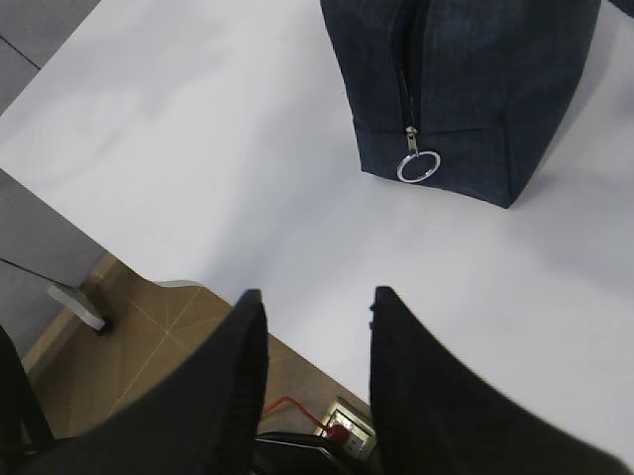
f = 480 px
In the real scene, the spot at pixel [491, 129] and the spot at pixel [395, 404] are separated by 24.3 cm, point to point.
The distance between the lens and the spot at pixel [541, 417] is 28.9 cm.
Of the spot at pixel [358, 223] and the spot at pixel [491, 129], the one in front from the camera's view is the spot at pixel [491, 129].
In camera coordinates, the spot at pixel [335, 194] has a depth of 41.6 cm.
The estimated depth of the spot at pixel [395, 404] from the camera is 9.1 cm.
